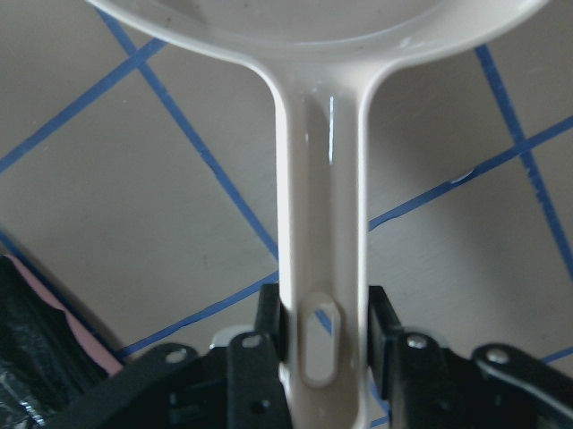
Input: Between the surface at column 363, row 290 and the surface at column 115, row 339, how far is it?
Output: 38.8 cm
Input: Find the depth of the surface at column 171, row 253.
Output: 40.4 cm
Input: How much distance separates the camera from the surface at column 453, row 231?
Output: 38.3 cm
